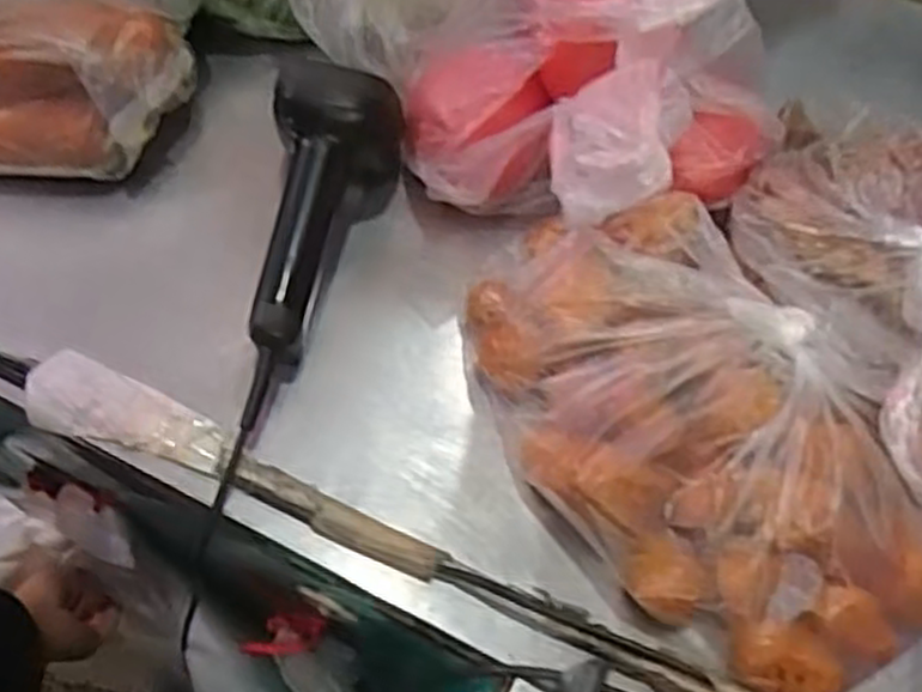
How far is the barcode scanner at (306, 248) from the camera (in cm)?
48.0
